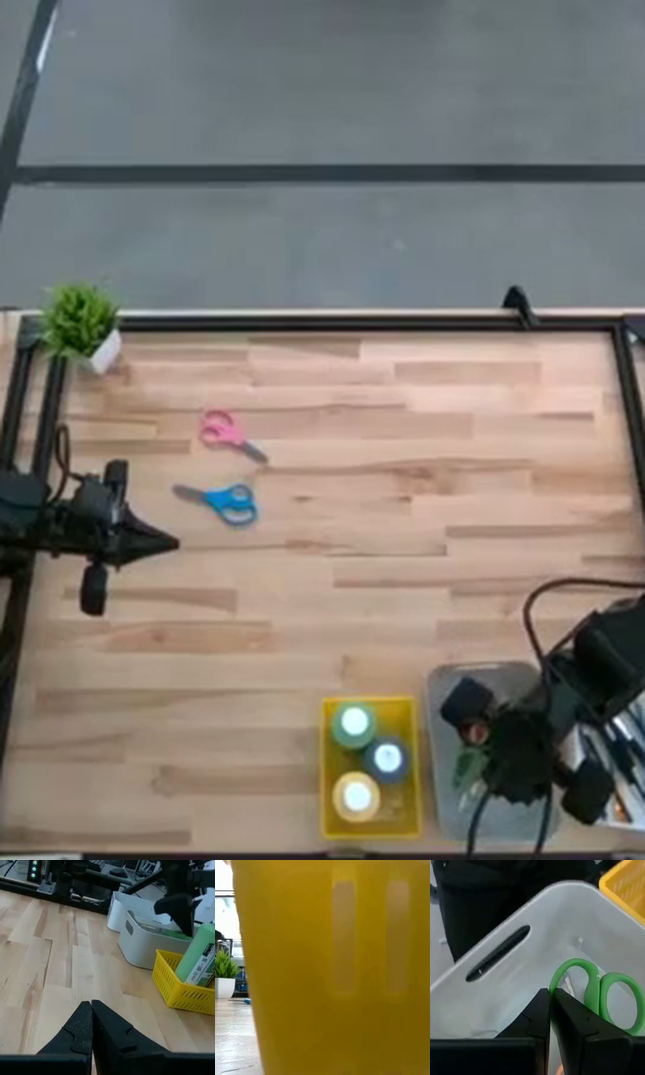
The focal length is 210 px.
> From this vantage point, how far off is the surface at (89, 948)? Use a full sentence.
Along the camera's viewing axis, the surface at (89, 948) is 47 cm out.
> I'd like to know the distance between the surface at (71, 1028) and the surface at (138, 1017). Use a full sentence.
The surface at (71, 1028) and the surface at (138, 1017) sit about 27 cm from each other.
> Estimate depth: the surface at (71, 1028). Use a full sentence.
The surface at (71, 1028) lies at roughly 7 cm from the camera.
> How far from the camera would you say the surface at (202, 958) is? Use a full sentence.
The image puts the surface at (202, 958) at a depth of 34 cm.
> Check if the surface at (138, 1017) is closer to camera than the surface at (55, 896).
Yes
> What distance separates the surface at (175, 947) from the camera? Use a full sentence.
The distance between the lens and the surface at (175, 947) is 44 cm.
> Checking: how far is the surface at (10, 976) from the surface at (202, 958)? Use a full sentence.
The surface at (10, 976) and the surface at (202, 958) sit about 29 cm from each other.
